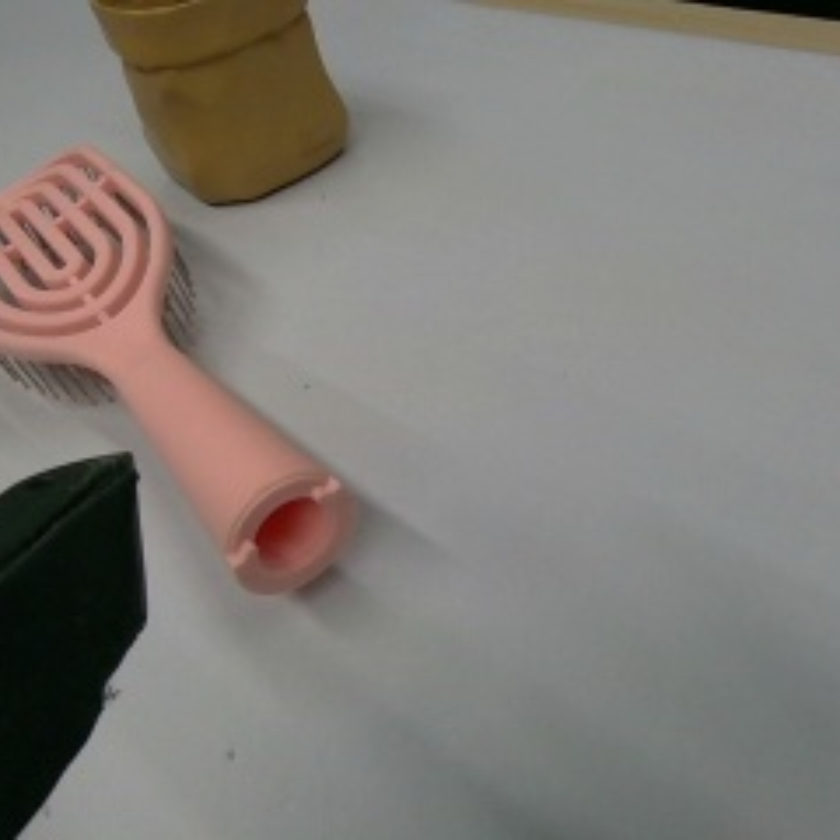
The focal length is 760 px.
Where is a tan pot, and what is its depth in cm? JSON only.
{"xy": [243, 117], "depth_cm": 29.1}
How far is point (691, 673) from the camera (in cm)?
15.7
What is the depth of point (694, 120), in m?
0.31
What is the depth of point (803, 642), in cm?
15.8
